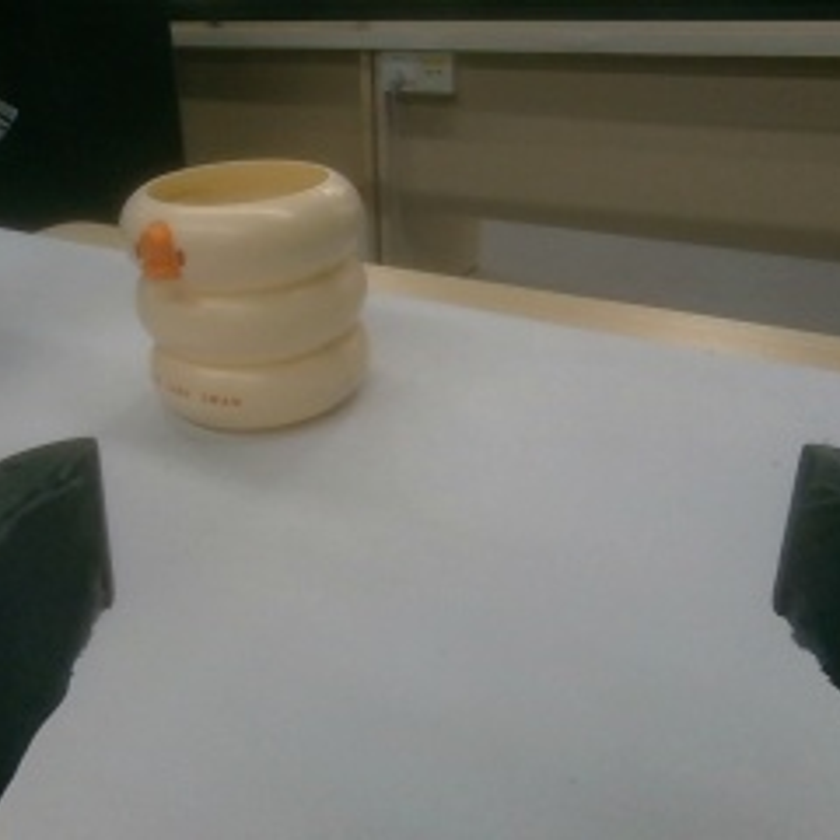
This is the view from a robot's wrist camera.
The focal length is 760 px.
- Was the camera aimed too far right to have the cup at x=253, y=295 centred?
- Yes.
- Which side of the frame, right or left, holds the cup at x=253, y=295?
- Left.
